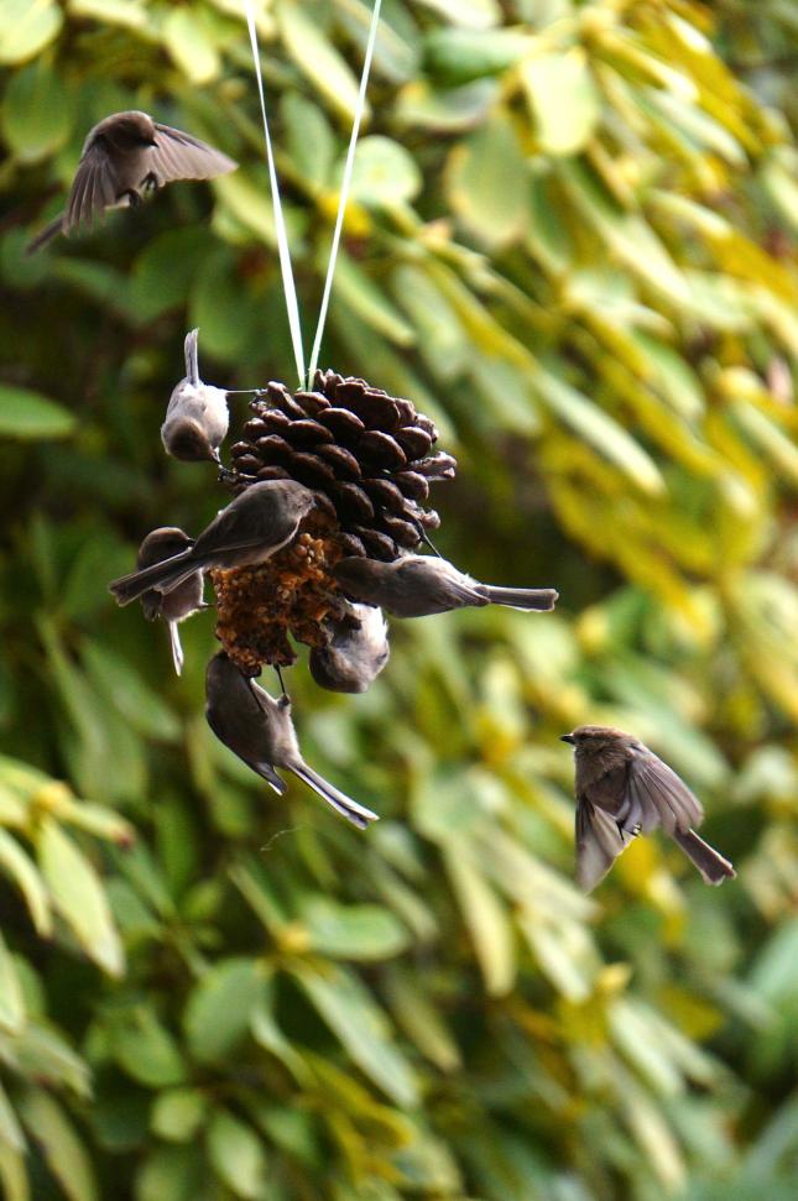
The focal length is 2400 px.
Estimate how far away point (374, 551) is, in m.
0.977
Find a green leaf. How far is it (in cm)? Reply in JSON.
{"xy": [79, 896], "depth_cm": 146.3}
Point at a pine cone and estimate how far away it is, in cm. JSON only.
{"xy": [347, 517], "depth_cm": 98.5}
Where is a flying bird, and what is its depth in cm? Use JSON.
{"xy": [131, 167], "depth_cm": 108.3}
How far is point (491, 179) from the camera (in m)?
1.676
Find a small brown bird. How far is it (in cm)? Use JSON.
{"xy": [429, 586], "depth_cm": 95.0}
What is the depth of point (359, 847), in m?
1.892
